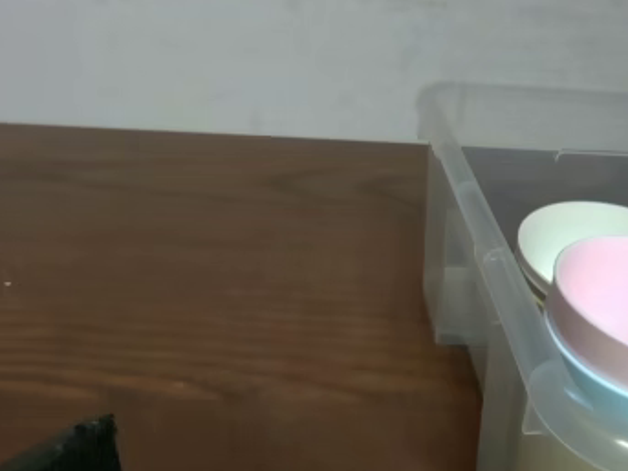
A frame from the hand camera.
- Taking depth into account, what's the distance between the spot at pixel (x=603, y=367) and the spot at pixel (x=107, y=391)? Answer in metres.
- I'd say 0.254 metres.
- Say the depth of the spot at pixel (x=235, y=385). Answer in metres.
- About 0.333 metres from the camera.
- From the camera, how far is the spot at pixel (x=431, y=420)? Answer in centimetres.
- I'd estimate 31.1 centimetres.
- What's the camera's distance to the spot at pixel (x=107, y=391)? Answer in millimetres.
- Maybe 330 millimetres.
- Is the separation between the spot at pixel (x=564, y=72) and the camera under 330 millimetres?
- Nope.
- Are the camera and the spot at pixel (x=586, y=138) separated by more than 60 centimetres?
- Nope.
